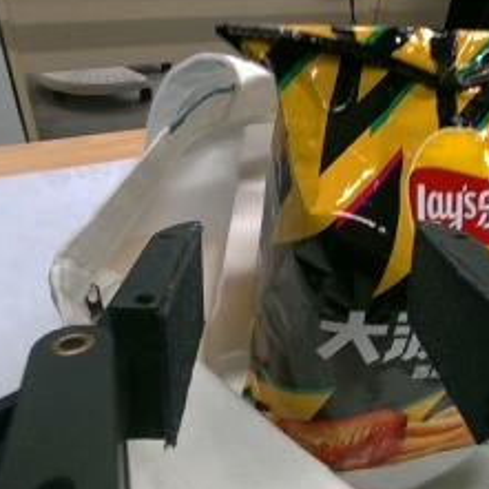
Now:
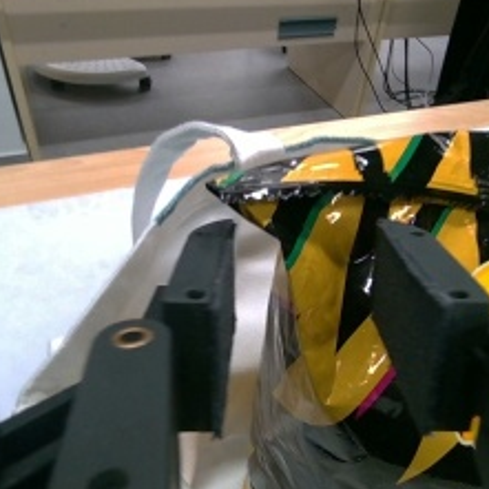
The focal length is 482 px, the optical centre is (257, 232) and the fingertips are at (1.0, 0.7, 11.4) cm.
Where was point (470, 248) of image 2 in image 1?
[428, 122]
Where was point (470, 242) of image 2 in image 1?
[431, 113]
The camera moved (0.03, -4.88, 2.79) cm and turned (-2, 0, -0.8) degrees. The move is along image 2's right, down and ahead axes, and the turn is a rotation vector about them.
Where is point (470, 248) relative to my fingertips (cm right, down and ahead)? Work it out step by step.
Same point in image 1: (428, 122)
Lens distortion: small
Corrected for the turn = (428, 122) rotated by (2, 0, 0.8) degrees = (431, 107)
Disparity in y = 107 − 248 = -141 px
Pixels from centre = 107 − 232 = -125 px
Depth = (focal length × move down − pixels from centre × move ahead) / disparity = (482 × (-4.88) − (-125) × 2.79) / (-141) = (-2352.16 − (-348.75)) / (-141) = -2003.41 / (-141) = 14.2 cm
Right of the camera = (x − centre x) × depth / focal length = (470 − 257) × 14.2 / 482 = 6.3 cm
Down from the camera = (y − centre y) × depth / focal length = (248 − 232) × 14.2 / 482 = 0.5 cm
From the fingertips = (right, down, depth) − fingertips = (6.3, 0.5, 14.2) − (1.0, 0.7, 11.4) = (5.3, -0.2, 2.8) cm
Between the fingers? no
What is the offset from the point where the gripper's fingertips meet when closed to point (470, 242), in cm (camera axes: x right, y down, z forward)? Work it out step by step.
Same point in image 1: (431, 113)
Lens distortion: small
Corrected for the turn = (431, 113) rotated by (2, 0, 0.8) degrees = (434, 97)
Disparity in y = 97 − 242 = -145 px
Pixels from centre = 97 − 232 = -135 px
Depth = (focal length × move down − pixels from centre × move ahead) / disparity = (482 × (-4.88) − (-135) × 2.79) / (-145) = (-2352.16 − (-376.65)) / (-145) = -1975.51 / (-145) = 13.6 cm
Right of the camera = (x − centre x) × depth / focal length = (470 − 257) × 13.6 / 482 = 6.0 cm
Down from the camera = (y − centre y) × depth / focal length = (242 − 232) × 13.6 / 482 = 0.3 cm
From the fingertips = (right, down, depth) − fingertips = (6.0, 0.3, 13.6) − (1.0, 0.7, 11.4) = (5.0, -0.4, 2.2) cm
Between the fingers? no
